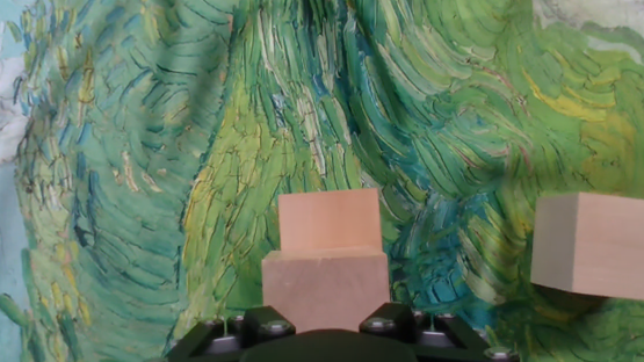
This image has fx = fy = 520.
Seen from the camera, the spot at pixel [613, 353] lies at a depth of 35.7 centimetres.
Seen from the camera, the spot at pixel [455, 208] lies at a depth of 34.8 centimetres.
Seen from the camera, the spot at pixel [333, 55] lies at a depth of 35.4 centimetres.
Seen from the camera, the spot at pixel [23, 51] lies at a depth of 35.4 centimetres.
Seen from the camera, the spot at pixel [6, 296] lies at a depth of 34.3 centimetres.
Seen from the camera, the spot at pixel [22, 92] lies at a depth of 35.1 centimetres.
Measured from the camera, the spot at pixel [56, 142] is 35.1 centimetres away.
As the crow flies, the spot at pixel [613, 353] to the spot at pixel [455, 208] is 14.8 centimetres.
